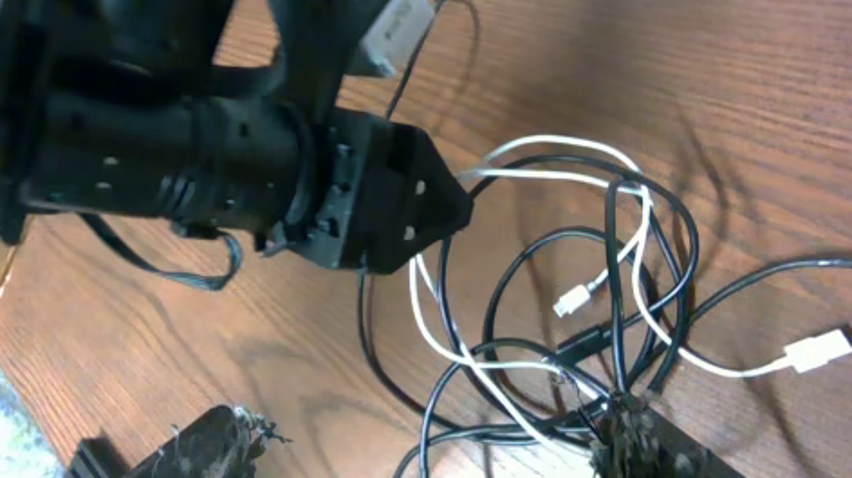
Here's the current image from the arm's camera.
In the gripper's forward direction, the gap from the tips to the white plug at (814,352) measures 16.9 cm.
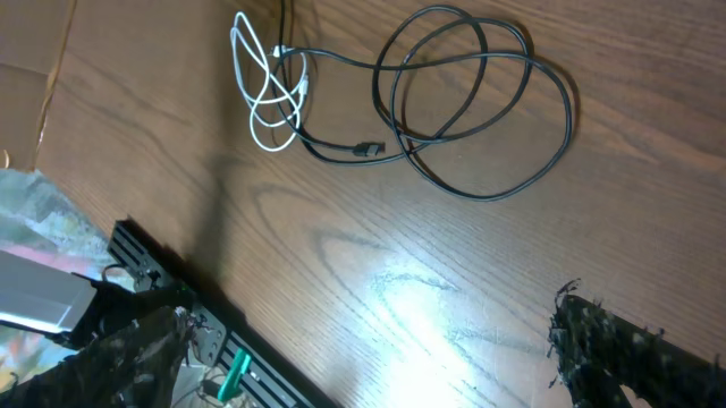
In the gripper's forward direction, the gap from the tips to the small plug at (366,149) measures 33.0 cm.
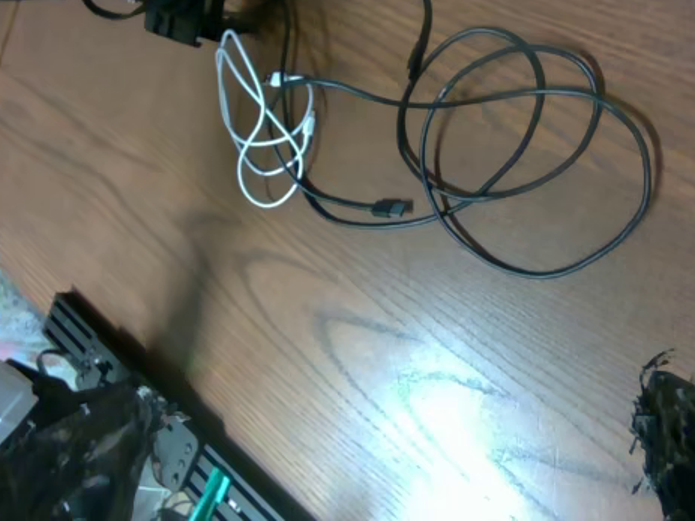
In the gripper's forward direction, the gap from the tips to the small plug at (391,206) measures 32.8 cm.
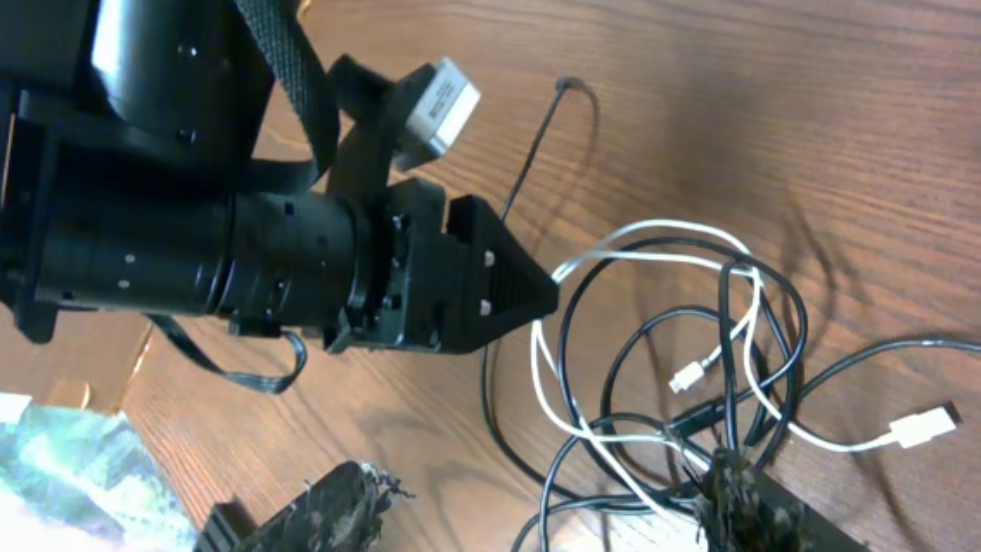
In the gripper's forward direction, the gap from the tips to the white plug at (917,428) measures 16.6 cm.
